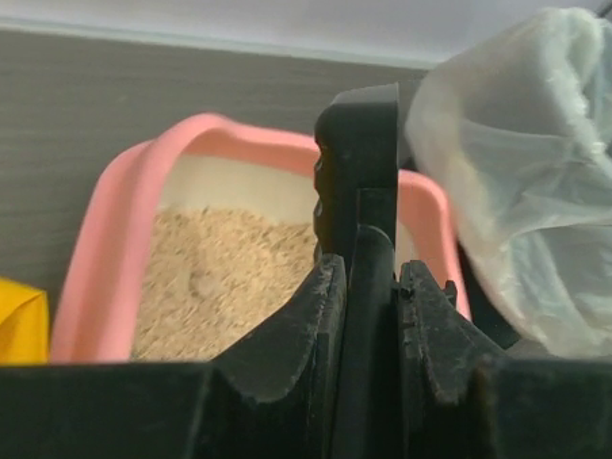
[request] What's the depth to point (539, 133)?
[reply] roughly 40.0 cm
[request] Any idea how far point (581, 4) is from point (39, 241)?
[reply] roughly 77.2 cm
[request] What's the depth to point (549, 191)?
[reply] roughly 40.0 cm
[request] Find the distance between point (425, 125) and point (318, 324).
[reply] roughly 42.6 cm
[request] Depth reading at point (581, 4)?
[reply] roughly 80.5 cm
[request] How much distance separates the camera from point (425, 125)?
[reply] roughly 49.8 cm
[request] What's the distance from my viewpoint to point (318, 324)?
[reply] roughly 9.9 cm
